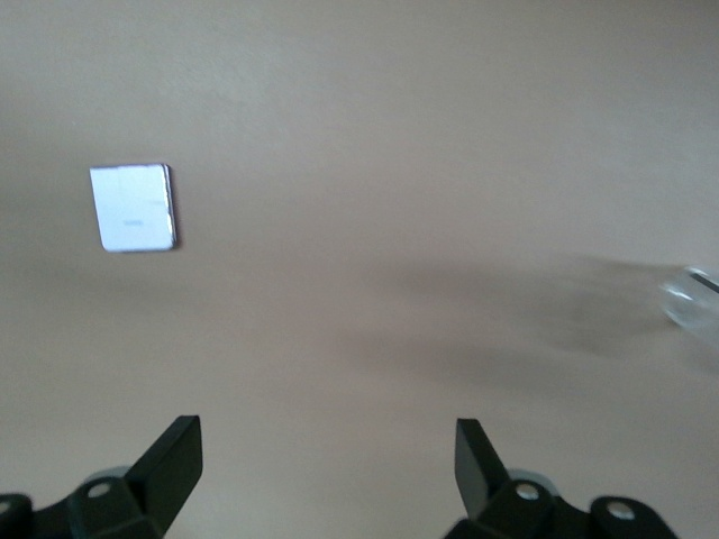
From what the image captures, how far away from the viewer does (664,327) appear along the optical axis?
45.8 cm

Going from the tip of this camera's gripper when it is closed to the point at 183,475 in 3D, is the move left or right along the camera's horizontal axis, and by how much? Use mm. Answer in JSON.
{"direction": "left", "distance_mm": 45}

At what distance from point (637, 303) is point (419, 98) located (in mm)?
311

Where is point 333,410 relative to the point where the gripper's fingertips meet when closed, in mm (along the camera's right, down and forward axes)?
(-23, 99, 332)

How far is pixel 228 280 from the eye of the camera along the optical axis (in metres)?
0.467

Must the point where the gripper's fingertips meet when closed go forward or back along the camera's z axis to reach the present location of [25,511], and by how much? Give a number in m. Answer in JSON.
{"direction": "back", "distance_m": 0.061}

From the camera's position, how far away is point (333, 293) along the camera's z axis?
465 mm

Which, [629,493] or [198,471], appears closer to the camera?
[198,471]

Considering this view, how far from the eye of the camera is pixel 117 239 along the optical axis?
44.5 centimetres

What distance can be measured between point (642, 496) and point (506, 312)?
0.935 feet

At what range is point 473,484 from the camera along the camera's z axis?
125 mm

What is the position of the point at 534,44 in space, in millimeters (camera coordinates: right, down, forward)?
(161, -212, 403)

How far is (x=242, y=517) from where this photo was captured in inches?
21.09

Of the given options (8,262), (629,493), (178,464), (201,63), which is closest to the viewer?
(178,464)

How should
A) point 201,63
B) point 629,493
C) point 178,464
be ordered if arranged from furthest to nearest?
point 629,493 → point 201,63 → point 178,464

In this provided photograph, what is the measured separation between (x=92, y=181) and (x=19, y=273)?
0.483 ft

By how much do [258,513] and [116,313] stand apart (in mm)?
296

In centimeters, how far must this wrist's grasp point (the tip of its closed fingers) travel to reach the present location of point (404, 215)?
30.7

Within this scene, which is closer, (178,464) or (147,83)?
(178,464)

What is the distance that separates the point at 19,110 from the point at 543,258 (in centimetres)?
55.3

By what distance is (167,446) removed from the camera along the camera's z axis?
0.415ft

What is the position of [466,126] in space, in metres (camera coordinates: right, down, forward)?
(0.102, -0.141, 0.421)

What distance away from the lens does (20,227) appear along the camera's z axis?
1.517ft

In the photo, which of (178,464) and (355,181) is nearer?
(178,464)

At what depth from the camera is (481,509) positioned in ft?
0.380

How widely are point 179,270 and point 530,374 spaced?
1.310ft

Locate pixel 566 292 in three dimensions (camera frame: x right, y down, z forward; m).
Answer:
(0.214, 0.022, 0.454)
